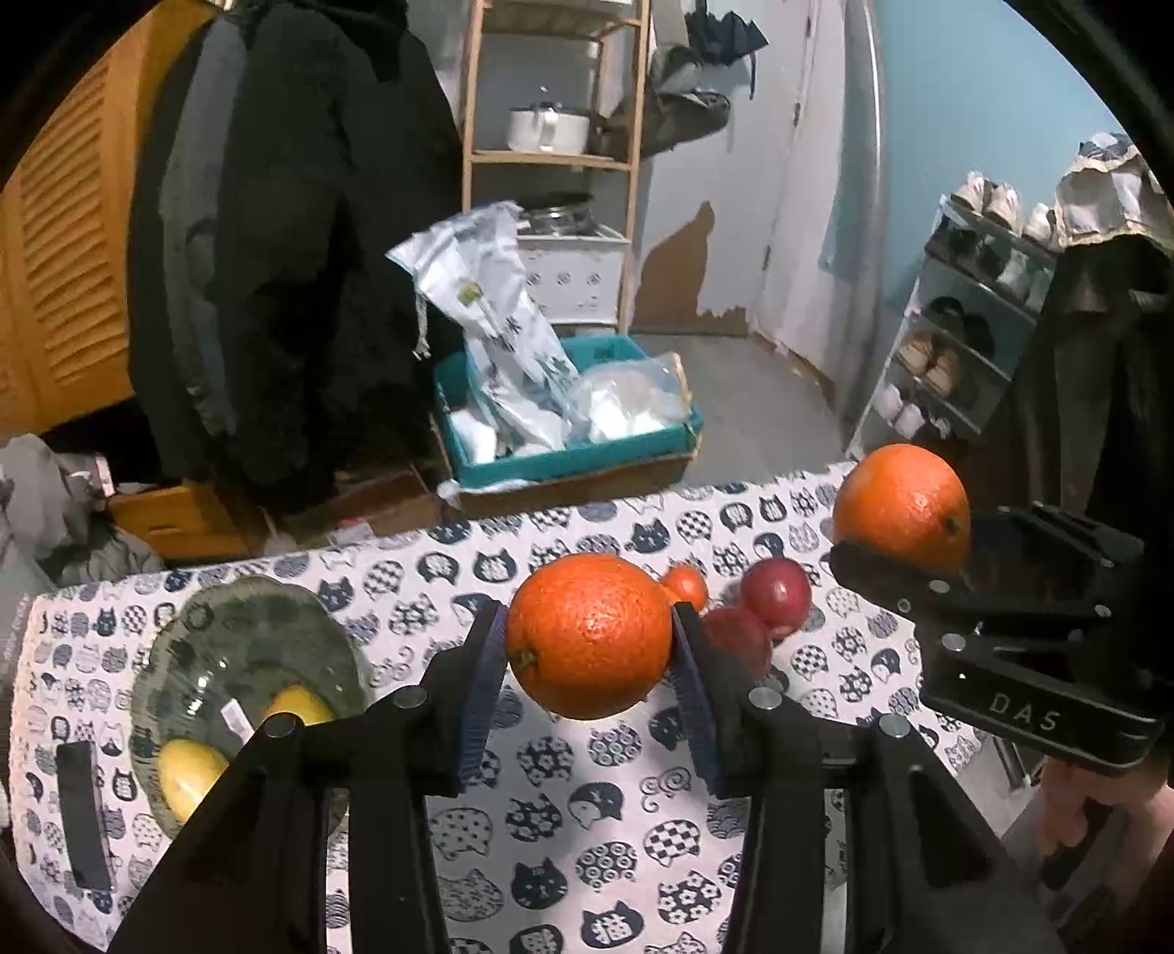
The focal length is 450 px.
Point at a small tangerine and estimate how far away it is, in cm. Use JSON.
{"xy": [684, 585], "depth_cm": 36.2}
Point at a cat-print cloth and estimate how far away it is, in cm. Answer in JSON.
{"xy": [588, 808], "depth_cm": 25.0}
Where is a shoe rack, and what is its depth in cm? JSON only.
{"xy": [954, 346], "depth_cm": 81.5}
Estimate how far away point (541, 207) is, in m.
0.742
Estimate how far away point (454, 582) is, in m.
0.364
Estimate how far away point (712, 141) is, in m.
1.216
